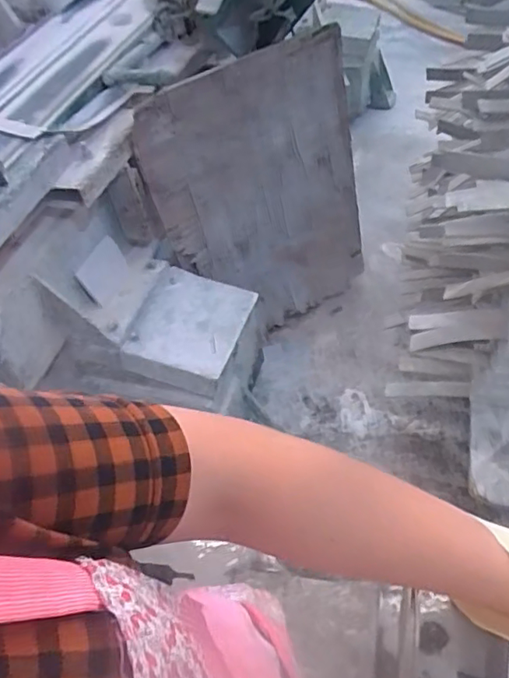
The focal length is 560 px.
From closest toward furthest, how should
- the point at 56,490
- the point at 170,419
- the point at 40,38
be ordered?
the point at 56,490
the point at 170,419
the point at 40,38

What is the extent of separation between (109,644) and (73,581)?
0.025 meters

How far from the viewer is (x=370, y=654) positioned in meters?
1.128

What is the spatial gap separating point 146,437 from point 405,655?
1.086m

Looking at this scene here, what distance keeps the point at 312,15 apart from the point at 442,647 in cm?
222.7

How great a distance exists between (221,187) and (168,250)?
0.690 ft

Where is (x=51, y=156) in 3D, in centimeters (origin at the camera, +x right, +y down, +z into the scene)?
(-38.6, -35.0, 108.7)

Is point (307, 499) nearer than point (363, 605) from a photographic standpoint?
Yes

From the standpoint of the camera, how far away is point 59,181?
1.092 m

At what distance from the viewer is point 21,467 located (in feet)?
0.708

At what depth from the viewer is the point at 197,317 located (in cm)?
127.5

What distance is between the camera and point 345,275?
69.07 inches

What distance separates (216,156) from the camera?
4.303ft

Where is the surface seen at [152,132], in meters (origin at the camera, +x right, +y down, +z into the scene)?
(-0.217, -0.441, 1.199)

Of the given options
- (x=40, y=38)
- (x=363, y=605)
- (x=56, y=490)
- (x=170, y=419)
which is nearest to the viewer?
(x=56, y=490)

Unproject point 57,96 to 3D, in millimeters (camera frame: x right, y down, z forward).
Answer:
(-429, -532, 1245)

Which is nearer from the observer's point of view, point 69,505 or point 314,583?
point 69,505

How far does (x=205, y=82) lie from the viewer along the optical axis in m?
1.200

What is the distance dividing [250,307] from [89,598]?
1.139m

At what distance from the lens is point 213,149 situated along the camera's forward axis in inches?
50.97

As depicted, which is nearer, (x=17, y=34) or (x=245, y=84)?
(x=245, y=84)

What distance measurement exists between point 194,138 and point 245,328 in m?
0.446

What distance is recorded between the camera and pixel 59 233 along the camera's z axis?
3.950 feet
